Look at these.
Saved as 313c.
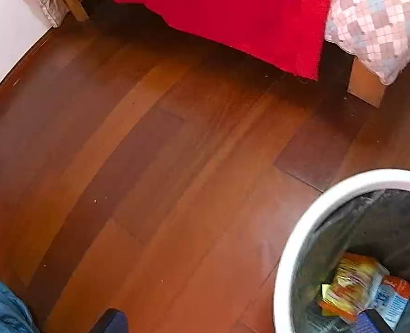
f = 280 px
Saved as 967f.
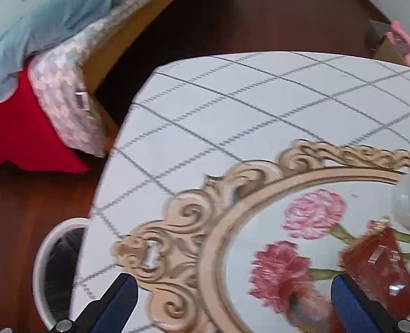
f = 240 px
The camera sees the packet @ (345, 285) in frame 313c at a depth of 340 mm.
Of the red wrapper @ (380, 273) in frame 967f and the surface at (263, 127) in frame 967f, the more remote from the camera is the surface at (263, 127) in frame 967f.
